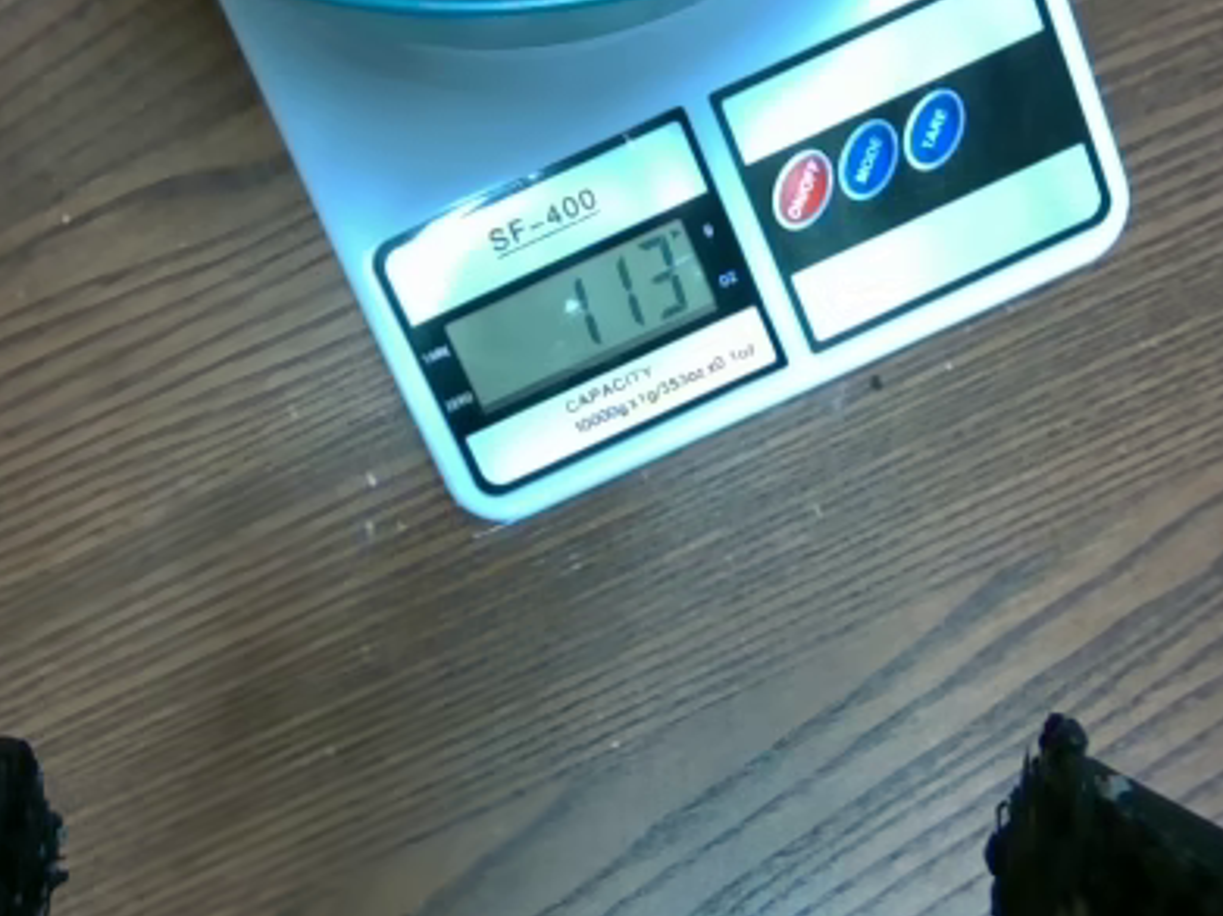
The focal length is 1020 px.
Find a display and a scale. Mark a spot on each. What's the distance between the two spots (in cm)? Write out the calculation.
Display: pixel (630, 295), depth ≈ 20.5 cm
Scale: pixel (664, 214), depth ≈ 20.3 cm
Gap across the image ≈ 1.7 cm
Depth gap = 20.5 − 20.3 = 0.2 cm
Straight-line distance = √(gap across the image² + depth gap²) = √(1.7² + 0.2²) = 1.7 cm
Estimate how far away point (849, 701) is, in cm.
22.7
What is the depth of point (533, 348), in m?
0.21
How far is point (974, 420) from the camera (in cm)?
22.4
